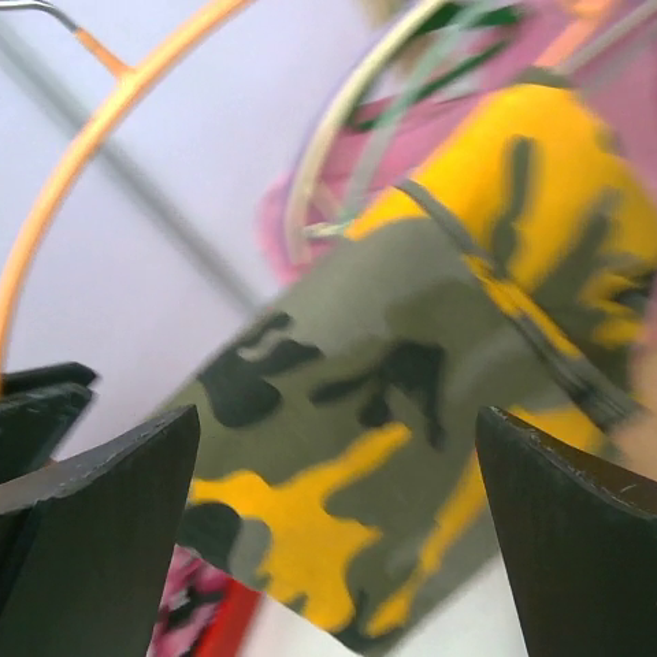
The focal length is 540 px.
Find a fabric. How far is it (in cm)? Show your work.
Pixel: (337, 493)
Edge pixels: (230, 573), (636, 184)
Span in the image = sqrt((636 - 230)^2 + (573 - 184)^2) = 562 px
Real span: about 27.0 cm
Distance = focal length * real span / span in the image = 540 * 27.0 / 562 = 25.9 cm
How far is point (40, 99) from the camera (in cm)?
78.0
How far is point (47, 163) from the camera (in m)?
0.80
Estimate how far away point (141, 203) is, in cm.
91.3
